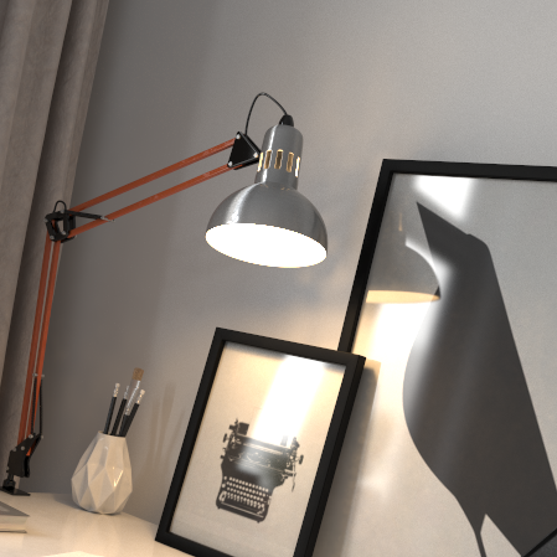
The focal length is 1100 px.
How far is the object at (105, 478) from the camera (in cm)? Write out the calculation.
Edges: (101, 432), (101, 514)
True span ≈ 13.3 cm
Apparent span = 514 − 432 = 82 px
Distance from the camera = focal length × true span / apparent span = 1100 × 13.3 / 82 = 178.4 cm
